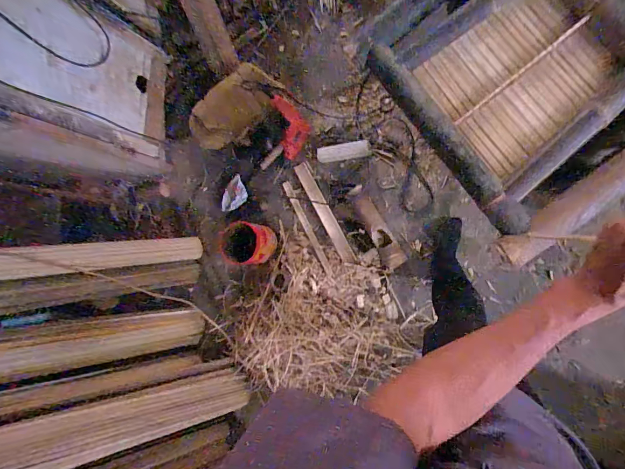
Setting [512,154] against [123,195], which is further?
[123,195]

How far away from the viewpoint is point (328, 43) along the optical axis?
124.9cm

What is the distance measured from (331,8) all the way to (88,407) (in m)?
1.50

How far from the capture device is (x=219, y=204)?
1.41m

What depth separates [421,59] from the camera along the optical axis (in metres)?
0.74

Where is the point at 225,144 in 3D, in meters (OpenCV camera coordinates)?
(-0.315, -0.330, 1.353)

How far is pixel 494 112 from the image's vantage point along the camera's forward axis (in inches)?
27.76

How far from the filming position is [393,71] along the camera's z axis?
2.480 feet

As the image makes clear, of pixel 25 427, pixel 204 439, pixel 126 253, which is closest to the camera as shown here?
pixel 204 439

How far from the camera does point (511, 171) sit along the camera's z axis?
69.1 centimetres

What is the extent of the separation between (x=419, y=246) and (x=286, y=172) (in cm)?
54.0

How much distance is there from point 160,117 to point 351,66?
2.308 ft

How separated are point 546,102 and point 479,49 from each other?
0.18 m

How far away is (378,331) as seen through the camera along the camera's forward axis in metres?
1.20

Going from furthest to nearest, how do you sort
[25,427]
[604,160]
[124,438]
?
[124,438]
[25,427]
[604,160]

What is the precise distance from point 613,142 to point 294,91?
3.169 feet

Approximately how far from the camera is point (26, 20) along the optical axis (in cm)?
91.7

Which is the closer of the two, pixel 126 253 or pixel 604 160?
pixel 604 160

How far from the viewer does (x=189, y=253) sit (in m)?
1.67

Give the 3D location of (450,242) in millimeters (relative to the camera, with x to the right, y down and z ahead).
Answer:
(455, 26, 1126)

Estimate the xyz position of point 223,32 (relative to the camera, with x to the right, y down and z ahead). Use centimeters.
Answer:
(-30.2, -69.7, 126.9)

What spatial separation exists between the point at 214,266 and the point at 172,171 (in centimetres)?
37.0

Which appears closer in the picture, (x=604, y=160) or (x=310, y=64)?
(x=604, y=160)
